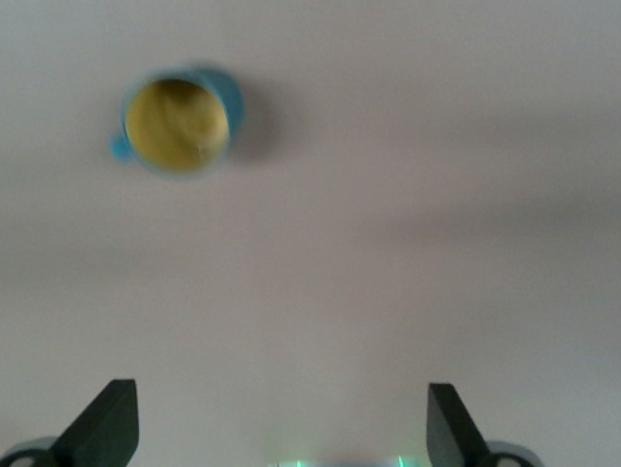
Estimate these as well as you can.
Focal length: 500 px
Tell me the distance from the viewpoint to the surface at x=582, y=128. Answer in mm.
465mm, roughly.

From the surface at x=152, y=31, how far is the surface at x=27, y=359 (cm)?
40.5cm

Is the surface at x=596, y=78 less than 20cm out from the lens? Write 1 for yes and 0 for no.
0

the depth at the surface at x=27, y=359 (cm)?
Roughly 58.3cm from the viewpoint.

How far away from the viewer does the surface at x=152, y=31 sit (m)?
It's about 0.436m away.

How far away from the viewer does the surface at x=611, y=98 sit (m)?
Close to 0.454m.

